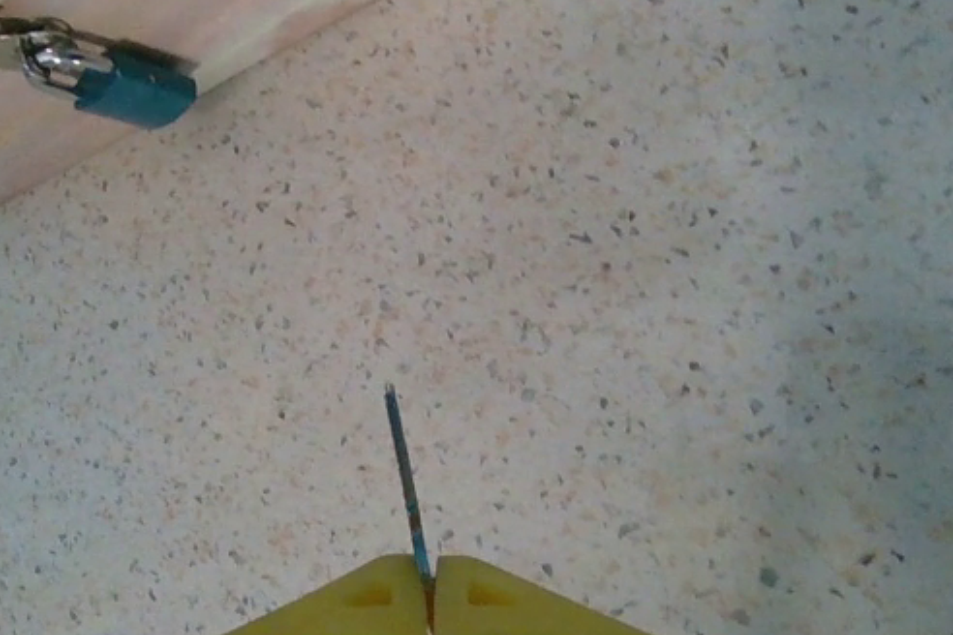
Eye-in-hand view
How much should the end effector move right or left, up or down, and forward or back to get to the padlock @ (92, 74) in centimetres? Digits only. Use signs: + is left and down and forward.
+8.9, -4.1, +13.8
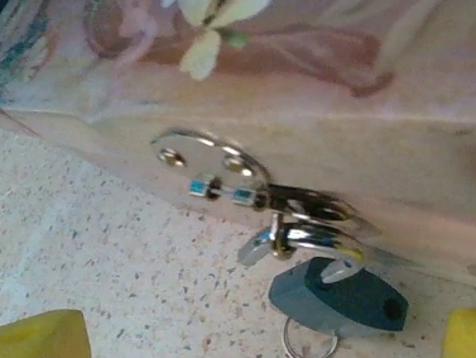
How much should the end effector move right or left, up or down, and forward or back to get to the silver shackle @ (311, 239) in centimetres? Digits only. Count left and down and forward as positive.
-0.8, -1.9, +0.5
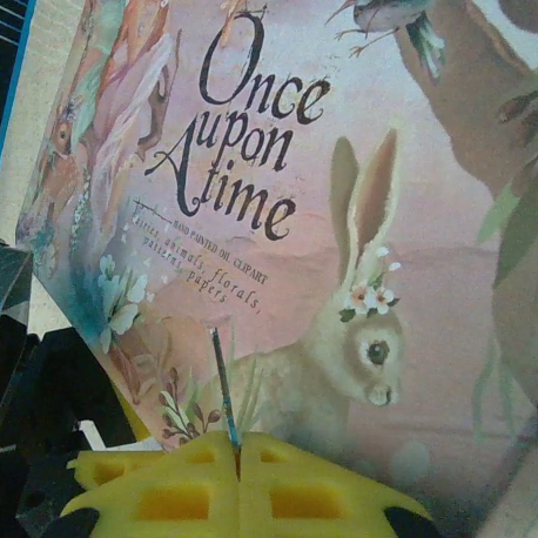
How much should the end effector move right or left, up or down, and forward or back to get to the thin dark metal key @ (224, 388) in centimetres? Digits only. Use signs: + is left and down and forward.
+0.3, -0.1, +2.1
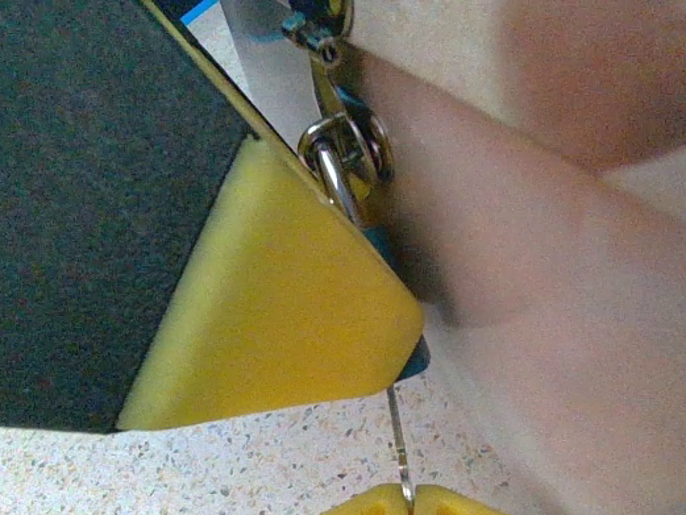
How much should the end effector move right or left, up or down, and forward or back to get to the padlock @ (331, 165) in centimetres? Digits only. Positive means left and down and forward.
+1.4, -5.7, +2.2
